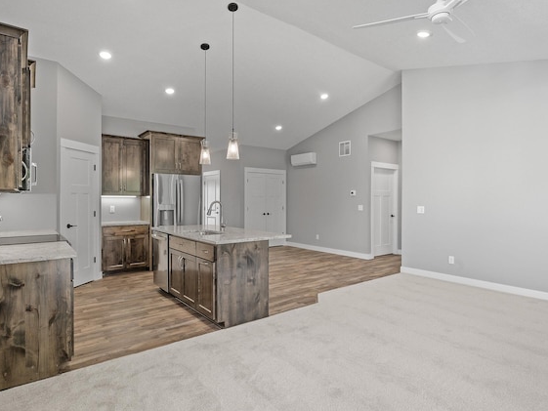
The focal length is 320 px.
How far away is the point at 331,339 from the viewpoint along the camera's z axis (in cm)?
284

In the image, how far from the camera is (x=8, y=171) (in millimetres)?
2187

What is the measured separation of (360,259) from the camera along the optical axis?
6818 mm

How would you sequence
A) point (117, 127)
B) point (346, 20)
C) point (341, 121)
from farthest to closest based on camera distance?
point (341, 121) → point (117, 127) → point (346, 20)

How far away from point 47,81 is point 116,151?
64.0 inches

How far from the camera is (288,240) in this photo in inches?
349

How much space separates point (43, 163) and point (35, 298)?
291cm

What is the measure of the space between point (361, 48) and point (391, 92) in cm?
205

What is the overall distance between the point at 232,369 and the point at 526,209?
400 centimetres

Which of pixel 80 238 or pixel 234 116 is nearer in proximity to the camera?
pixel 80 238

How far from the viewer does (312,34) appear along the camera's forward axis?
15.1ft

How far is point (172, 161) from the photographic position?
6268mm

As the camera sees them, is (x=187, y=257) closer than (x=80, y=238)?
Yes

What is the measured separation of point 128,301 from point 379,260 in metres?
4.78

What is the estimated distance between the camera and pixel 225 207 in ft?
26.5

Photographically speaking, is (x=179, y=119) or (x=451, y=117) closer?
(x=451, y=117)

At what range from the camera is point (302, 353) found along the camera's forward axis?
2.56m

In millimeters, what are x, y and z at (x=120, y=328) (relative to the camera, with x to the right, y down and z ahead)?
(-1530, 1231, 3293)

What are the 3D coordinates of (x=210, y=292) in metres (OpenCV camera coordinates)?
(-0.63, 0.87, 3.25)

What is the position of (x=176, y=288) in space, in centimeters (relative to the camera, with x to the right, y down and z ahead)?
(-120, 102, 404)

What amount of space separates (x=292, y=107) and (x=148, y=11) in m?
3.40

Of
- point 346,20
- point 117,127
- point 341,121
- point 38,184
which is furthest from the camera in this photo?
point 341,121

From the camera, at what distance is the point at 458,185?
15.2ft
